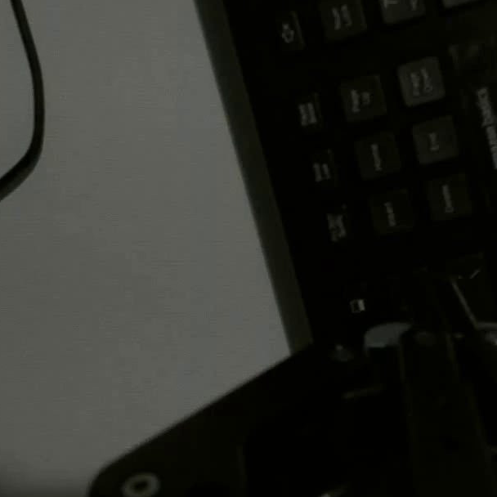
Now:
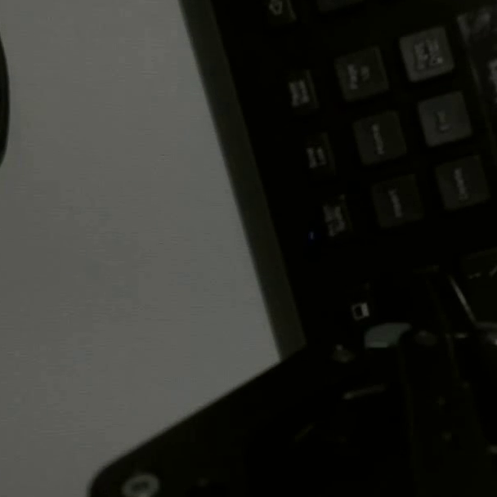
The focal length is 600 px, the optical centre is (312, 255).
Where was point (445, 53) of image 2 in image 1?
[438, 81]
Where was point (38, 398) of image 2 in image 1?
[76, 370]
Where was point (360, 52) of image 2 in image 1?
[362, 79]
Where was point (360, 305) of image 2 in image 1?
[358, 301]
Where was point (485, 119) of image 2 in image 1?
[471, 141]
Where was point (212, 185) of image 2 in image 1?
[228, 188]
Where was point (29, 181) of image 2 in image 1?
[63, 180]
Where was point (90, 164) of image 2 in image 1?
[118, 167]
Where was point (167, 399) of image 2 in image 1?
[189, 373]
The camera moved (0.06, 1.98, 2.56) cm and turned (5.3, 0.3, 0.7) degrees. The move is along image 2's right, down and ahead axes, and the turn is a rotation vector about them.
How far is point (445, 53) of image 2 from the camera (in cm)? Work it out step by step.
Match in image 1: (438, 81)
Lens distortion: small
With the camera's turn undone = (438, 81) rotated by (-5.3, -0.3, -0.7) degrees = (430, 138)
Parallax in y = 138 − 53 = 85 px
Pixels from centre = 138 − 255 = -117 px
Depth = (focal length × move down − pixels from centre × move ahead) ÷ parallax = (600 × 1.98 − (-117) × 2.56) ÷ 85 = (1188 − (-299.52)) ÷ 85 = 1487.52 ÷ 85 = 17.5 cm
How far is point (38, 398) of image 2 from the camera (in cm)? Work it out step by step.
Match in image 1: (76, 370)
Lens distortion: small
With the camera's turn undone = (76, 370) rotated by (-5.3, -0.3, -0.7) degrees = (69, 432)
Parallax in y = 432 − 398 = 34 px
Pixels from centre = 432 − 255 = 177 px
Depth = (focal length × move down − pixels from centre × move ahead) ÷ parallax = (600 × 1.98 − 177 × 2.56) ÷ 34 = (1188 − 453.12) ÷ 34 = 734.88 ÷ 34 = 21.6 cm
